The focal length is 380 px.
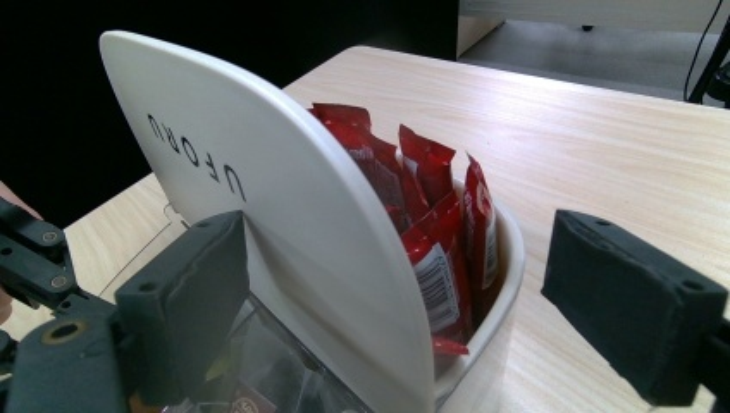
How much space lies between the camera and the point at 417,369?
0.066 m

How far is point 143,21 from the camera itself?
684mm

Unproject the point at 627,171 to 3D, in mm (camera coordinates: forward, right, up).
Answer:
(302, 214, 28)

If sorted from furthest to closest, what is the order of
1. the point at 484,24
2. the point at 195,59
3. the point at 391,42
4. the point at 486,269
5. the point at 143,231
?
the point at 484,24 → the point at 391,42 → the point at 143,231 → the point at 486,269 → the point at 195,59

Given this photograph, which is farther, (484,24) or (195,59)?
(484,24)

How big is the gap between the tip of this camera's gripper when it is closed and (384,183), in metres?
0.033

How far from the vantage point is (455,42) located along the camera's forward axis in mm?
1272

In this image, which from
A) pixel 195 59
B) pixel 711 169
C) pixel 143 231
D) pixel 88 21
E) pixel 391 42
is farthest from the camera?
pixel 391 42

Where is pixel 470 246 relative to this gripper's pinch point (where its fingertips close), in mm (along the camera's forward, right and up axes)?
(3, 24, -6)

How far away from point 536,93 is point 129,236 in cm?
46.0

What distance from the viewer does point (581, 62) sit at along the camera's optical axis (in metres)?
1.512

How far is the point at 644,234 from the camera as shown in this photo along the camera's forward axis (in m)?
0.258

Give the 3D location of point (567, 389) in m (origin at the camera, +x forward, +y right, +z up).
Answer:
(0.202, 0.110, -0.100)

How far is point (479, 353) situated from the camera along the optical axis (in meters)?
0.096

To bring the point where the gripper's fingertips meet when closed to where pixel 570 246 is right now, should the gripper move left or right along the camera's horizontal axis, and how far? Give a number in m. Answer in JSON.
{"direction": "right", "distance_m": 0.038}

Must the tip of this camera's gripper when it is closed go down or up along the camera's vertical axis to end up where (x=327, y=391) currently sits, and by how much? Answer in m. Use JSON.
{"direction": "down", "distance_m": 0.057}

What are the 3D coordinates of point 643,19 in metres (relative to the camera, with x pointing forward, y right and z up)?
(1.237, 0.928, 0.621)

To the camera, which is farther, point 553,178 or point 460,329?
point 553,178

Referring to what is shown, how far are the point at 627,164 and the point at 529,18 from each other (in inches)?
57.43

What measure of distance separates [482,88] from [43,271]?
0.425 metres

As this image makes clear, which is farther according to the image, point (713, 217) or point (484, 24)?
point (484, 24)

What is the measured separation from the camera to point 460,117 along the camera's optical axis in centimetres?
40.7

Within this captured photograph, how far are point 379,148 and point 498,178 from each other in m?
0.220

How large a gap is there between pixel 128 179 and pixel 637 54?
180.5 centimetres

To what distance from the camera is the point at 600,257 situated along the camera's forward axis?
0.251ft

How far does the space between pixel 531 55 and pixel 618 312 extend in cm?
183.3

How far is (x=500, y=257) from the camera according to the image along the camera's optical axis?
123 mm
